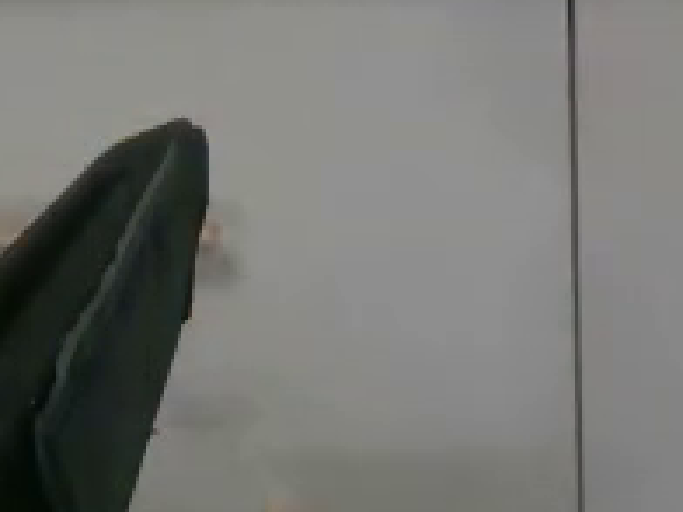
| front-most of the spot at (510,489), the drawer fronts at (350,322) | The drawer fronts at (350,322) |
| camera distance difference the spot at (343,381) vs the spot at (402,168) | 10.4 cm |
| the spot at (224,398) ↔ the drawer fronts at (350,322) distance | 8.4 cm |
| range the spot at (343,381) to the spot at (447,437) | 6.3 cm |
